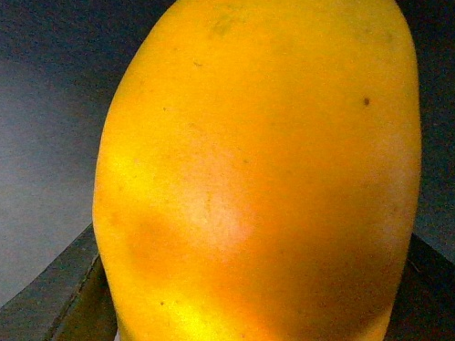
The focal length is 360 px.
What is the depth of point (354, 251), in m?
0.061
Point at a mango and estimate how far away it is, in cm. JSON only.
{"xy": [268, 160], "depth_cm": 5.9}
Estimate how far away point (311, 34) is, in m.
0.063
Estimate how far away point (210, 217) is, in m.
0.060
